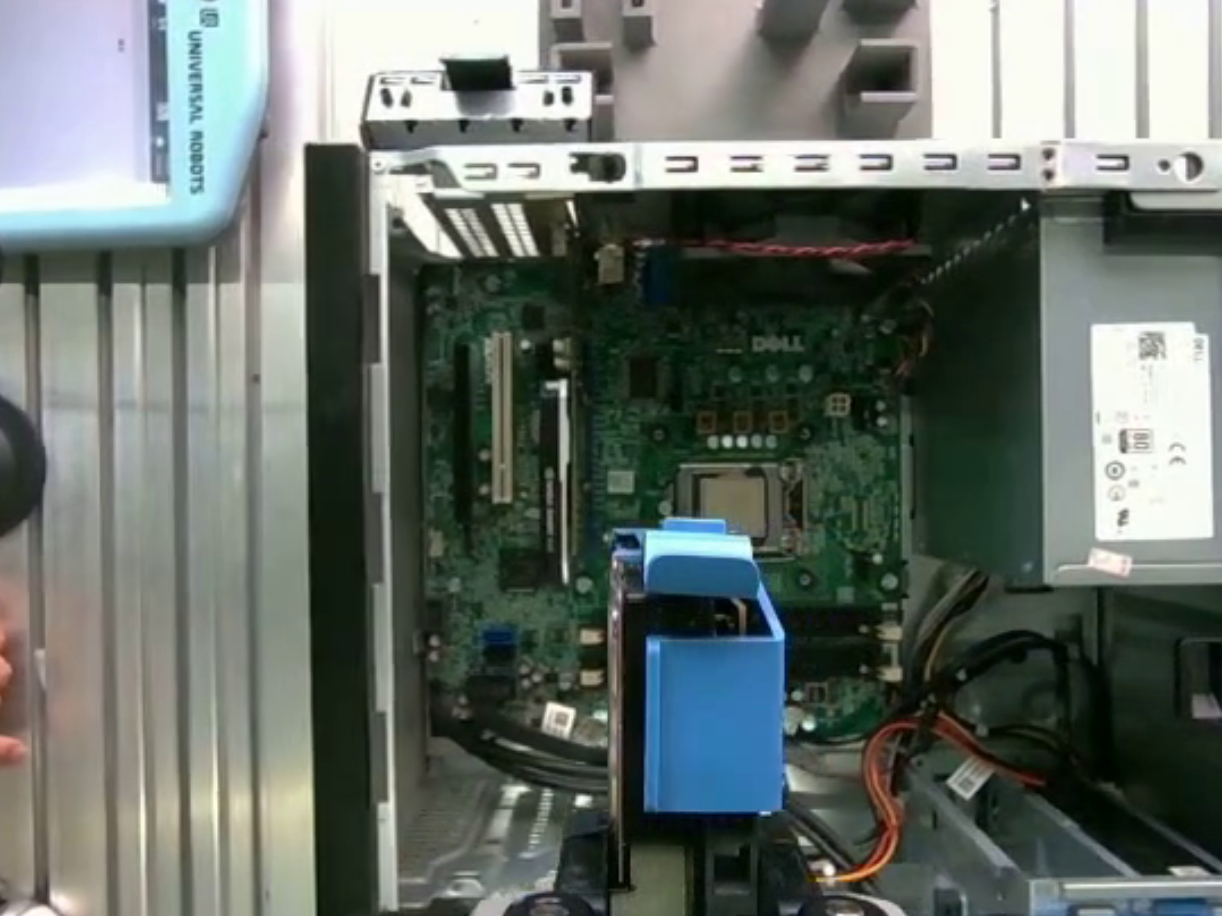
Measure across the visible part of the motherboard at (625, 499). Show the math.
Real span: about 24.1 cm
Opposite edges: (429, 502), (900, 497)
Span in the image = sqrt((900 - 429)^2 + (502 - 497)^2) = 471 px
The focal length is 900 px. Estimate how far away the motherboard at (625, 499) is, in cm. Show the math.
Depth = focal length * real span / span in the image = 900 * 24.1 / 471 = 46.1 cm
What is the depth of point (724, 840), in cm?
13.3
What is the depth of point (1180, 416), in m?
0.319
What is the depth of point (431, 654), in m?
0.450
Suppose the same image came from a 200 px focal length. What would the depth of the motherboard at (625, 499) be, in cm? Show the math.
Depth = focal length * real span / span in the image = 200 * 24.1 / 471 = 10.2 cm
